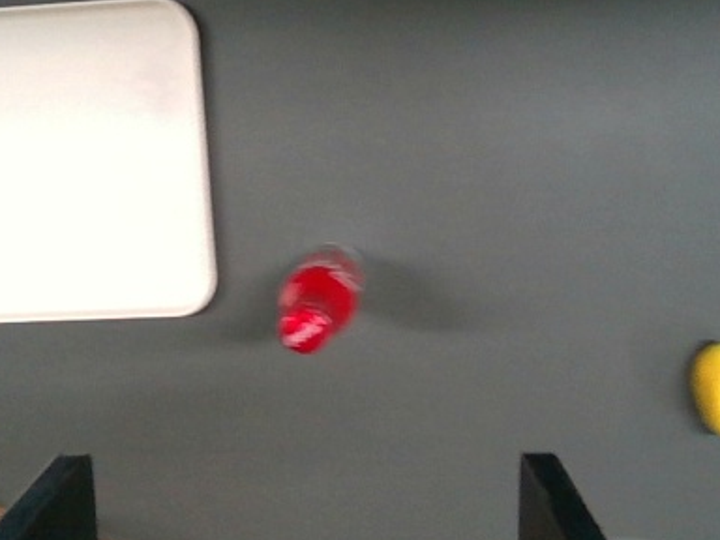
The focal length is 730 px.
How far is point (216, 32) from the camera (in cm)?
59.6
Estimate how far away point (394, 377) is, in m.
0.624
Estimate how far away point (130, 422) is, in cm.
64.1
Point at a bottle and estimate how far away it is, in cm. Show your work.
Location: (321, 293)
Edge pixels: (287, 278), (350, 319)
Size in pixels = sqrt((350 - 287)^2 + (319 - 278)^2) = 75 px
Real size: about 5.3 cm
Depth = focal length * real size / size in pixels = 730 * 5.3 / 75 = 51.6 cm
